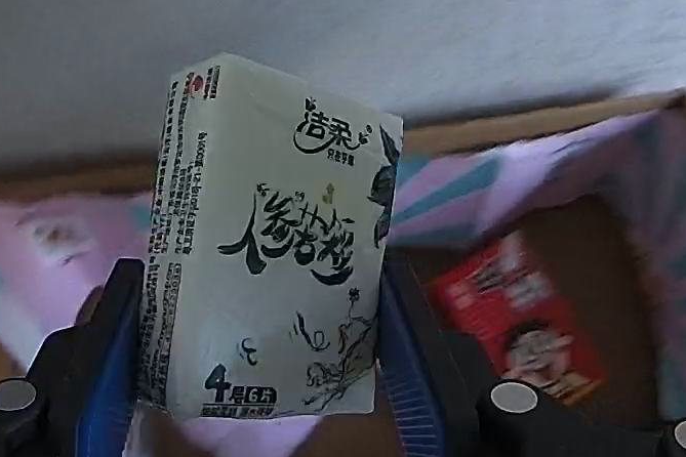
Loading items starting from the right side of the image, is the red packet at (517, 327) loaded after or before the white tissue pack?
before
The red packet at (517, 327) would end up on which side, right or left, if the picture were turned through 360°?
right
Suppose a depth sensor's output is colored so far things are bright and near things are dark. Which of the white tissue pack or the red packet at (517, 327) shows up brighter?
the red packet
